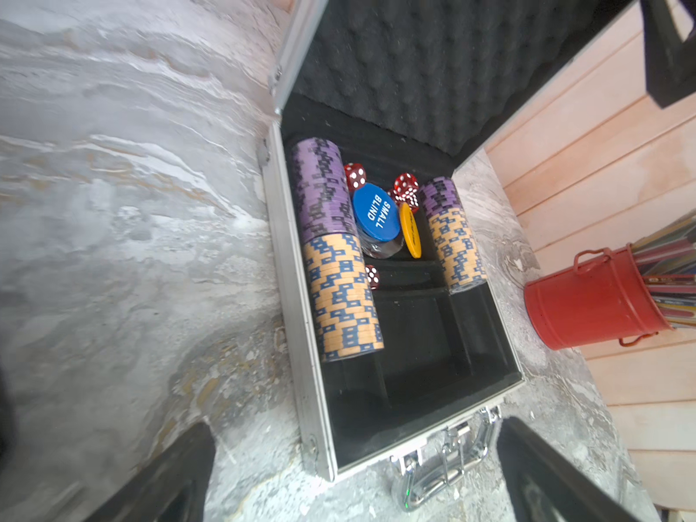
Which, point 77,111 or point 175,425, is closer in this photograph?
point 175,425

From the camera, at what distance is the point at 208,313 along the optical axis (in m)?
0.164

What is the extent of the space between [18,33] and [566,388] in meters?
0.555

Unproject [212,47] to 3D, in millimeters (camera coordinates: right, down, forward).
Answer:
(-108, -160, 241)

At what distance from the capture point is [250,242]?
19.4 centimetres

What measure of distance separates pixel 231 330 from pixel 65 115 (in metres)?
0.139

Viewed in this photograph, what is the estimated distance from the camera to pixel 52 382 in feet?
0.401

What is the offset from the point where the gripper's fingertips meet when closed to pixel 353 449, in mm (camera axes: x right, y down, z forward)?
(0, 35, 49)

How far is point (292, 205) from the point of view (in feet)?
0.580

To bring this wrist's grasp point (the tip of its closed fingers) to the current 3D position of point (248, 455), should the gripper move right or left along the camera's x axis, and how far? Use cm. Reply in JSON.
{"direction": "left", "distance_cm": 5.4}

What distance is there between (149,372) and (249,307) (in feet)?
0.181

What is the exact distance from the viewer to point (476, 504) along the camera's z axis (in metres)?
0.213

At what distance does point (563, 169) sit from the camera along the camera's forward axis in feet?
1.523

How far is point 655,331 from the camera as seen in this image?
29.1 cm

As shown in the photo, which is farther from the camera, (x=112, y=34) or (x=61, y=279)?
(x=112, y=34)

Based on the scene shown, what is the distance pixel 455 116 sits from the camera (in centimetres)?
24.8

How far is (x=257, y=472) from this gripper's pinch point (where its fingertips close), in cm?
8.7

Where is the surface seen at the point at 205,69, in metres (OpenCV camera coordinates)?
(-0.108, -0.136, 0.228)

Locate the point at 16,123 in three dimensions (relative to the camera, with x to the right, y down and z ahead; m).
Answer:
(-0.161, -0.063, 0.148)

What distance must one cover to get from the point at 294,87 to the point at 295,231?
88 millimetres

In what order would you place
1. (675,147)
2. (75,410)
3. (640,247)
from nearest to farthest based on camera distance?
(75,410), (640,247), (675,147)

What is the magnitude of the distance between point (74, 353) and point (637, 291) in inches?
17.23

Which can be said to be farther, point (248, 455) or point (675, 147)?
point (675, 147)

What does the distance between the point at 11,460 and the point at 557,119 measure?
2.111 ft

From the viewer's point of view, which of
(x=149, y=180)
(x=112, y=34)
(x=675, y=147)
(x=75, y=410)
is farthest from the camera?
(x=675, y=147)

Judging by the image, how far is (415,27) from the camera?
0.173 meters

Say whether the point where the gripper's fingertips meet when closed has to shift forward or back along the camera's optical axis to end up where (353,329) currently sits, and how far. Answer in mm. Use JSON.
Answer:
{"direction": "forward", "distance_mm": 62}
